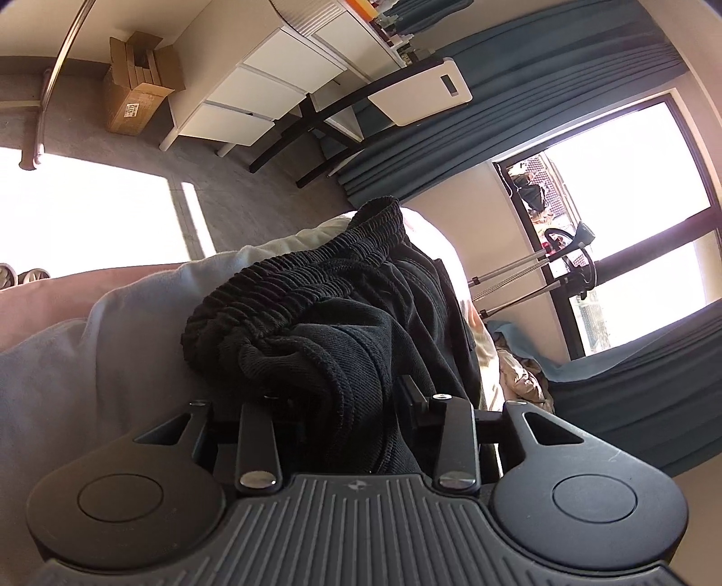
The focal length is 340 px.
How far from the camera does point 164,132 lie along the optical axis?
37.46 inches

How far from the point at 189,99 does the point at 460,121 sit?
53.79 inches

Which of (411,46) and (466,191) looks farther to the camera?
(466,191)

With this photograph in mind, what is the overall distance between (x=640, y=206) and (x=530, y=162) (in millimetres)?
766

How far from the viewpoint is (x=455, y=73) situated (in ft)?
3.12

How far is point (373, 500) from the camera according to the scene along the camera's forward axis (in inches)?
2.14

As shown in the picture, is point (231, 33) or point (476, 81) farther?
point (476, 81)

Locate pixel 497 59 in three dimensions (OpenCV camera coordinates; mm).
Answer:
(766, -1333, 1391)

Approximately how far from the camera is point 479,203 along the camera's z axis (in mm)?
1714

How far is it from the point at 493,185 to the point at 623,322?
116.2cm

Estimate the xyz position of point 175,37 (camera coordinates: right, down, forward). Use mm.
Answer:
(-637, -921, 775)

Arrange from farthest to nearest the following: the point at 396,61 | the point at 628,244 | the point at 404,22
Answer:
the point at 628,244
the point at 404,22
the point at 396,61

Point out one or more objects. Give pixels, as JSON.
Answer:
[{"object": "black sweatpants", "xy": [343, 324]}]

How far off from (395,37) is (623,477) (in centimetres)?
136.4

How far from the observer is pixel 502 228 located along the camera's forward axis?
5.535 feet

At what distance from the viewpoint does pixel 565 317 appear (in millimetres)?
1716

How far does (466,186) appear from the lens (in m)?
1.73

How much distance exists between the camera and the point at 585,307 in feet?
5.61
